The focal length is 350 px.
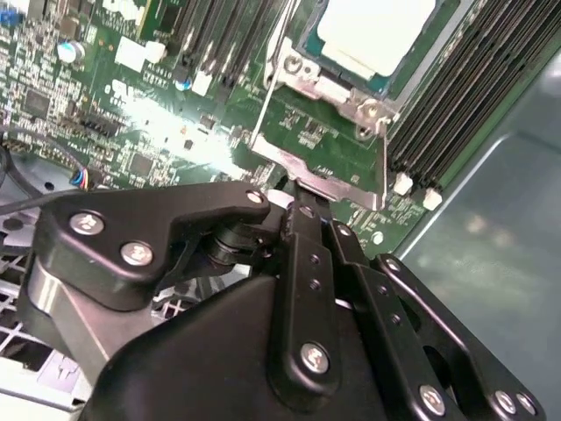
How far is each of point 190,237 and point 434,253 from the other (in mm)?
152

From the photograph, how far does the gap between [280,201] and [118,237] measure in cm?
7.2

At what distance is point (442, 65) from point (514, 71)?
3.7cm

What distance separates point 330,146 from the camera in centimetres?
19.2

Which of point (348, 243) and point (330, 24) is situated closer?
point (348, 243)

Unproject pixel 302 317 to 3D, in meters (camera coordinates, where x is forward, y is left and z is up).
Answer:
(0.070, -0.005, -0.022)

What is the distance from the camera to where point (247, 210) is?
10.7 cm

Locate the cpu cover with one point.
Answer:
(324,175)

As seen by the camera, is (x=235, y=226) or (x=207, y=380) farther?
(x=235, y=226)

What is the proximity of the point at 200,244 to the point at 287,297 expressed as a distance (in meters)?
0.044

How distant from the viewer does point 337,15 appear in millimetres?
155

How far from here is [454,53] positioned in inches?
6.69

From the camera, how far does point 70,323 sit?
0.065m

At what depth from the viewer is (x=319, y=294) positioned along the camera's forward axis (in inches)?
3.17

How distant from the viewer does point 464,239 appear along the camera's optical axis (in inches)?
7.08

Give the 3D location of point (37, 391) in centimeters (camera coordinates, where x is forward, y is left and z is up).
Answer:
(16.2, 11.4, -8.6)

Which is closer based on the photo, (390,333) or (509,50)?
(390,333)

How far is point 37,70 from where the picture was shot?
0.558 feet
